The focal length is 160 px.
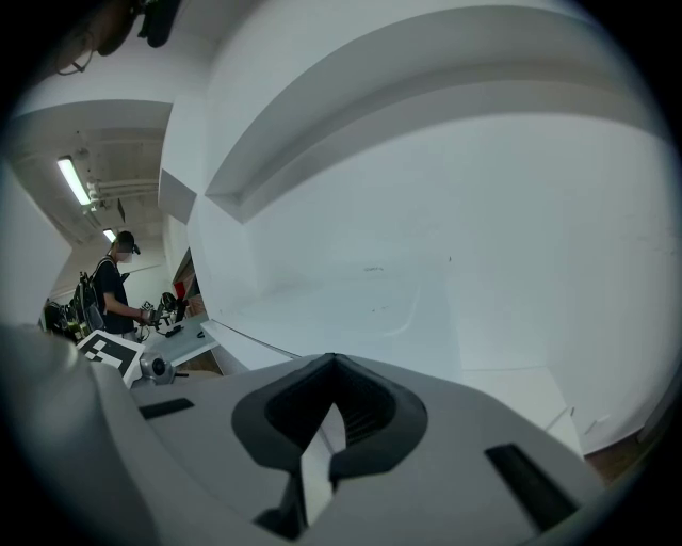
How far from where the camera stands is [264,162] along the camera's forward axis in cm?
48.6

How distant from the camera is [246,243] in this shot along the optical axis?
0.68 meters

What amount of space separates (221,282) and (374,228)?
2.072 feet

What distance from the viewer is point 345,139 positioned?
1.128 feet

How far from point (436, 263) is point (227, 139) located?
68.6 centimetres

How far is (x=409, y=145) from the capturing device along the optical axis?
0.28 meters

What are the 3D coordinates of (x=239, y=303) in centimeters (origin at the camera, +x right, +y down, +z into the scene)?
(-43.7, 13.0, 63.7)

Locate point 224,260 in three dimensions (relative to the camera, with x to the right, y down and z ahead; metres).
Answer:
(-0.487, -0.056, 0.602)

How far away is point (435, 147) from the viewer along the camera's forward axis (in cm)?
25.1

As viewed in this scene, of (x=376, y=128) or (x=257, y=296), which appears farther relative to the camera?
(x=257, y=296)

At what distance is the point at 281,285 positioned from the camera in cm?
59.9

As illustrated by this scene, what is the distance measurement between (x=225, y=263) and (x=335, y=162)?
23.01 inches

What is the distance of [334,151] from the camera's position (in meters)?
0.37

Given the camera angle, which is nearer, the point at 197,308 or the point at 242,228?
the point at 242,228

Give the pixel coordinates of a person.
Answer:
(114,280)

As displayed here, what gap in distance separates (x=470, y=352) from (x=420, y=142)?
47.7cm

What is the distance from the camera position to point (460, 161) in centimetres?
23.3

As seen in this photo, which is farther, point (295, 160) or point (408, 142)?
point (295, 160)
